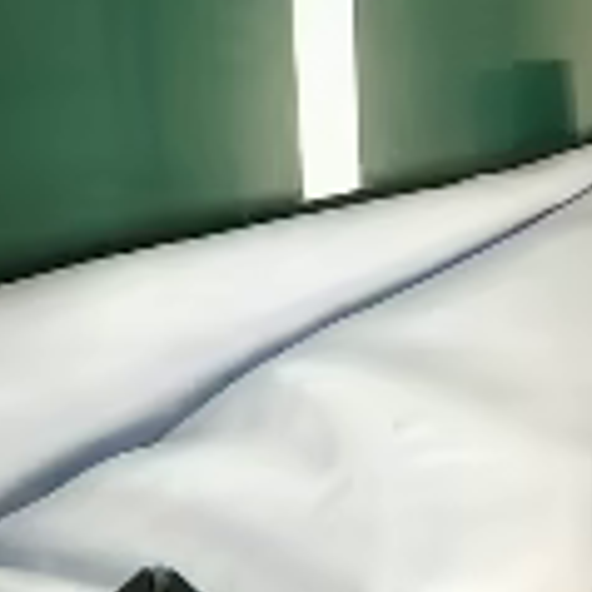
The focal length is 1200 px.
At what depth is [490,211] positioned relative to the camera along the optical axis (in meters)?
0.388

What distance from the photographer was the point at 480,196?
384 millimetres

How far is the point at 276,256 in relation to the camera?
338 millimetres

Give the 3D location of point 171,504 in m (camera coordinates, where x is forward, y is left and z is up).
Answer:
(0.317, 0.033, -0.056)

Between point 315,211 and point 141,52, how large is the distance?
7.3 centimetres

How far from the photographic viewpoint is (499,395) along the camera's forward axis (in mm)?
393

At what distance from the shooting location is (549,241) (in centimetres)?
40.1

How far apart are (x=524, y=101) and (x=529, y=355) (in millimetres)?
81

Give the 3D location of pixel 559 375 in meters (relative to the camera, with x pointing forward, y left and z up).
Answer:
(0.412, -0.088, -0.027)

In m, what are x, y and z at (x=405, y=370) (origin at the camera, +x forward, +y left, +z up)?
(0.367, -0.033, -0.023)

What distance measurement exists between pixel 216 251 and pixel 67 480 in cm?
7.3

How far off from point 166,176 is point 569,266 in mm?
157

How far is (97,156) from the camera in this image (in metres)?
0.300

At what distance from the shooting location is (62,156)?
0.294 metres

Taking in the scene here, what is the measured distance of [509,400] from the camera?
39.7cm

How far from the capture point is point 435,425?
1.229 ft

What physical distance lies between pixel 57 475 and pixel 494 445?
15.3 centimetres

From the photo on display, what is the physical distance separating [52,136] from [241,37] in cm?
6.2
